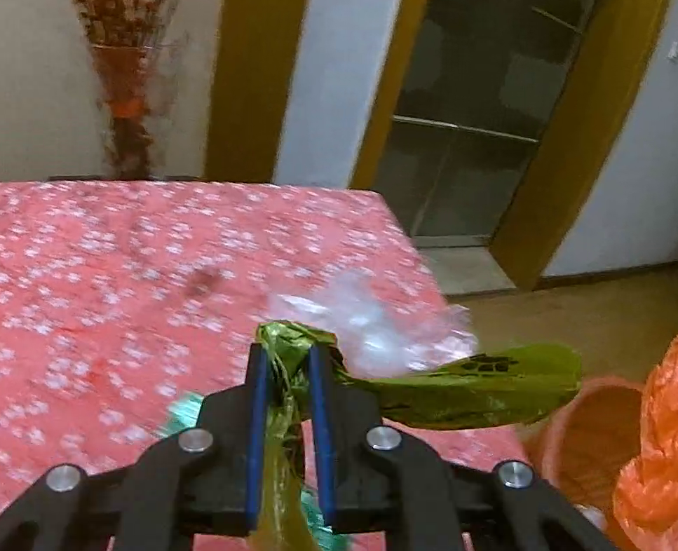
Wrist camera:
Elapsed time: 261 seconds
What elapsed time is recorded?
261 seconds

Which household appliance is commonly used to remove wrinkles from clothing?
A clothes iron

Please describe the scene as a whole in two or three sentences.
The view looks past a dark gripper with blue-lined fingers toward an indoor room, where a table is covered with a pinkish-red cloth patterned with small white flowers. The gripper grasps a green plastic item, and clear crumpled plastic lies on the table behind it. A vase-like arrangement, a glass-paned door with a brown frame, and a reddish-orange bin are also visible.

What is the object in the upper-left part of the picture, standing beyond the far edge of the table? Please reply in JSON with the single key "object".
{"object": "vase-like arrangement of dried stems or flowers"}

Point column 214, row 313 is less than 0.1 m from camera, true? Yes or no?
no

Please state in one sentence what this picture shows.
A two-fingered gripper holds a crumpled green plastic item over a table covered with a floral cloth.

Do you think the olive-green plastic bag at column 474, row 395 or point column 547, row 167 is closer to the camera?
Should be the olive-green plastic bag at column 474, row 395.

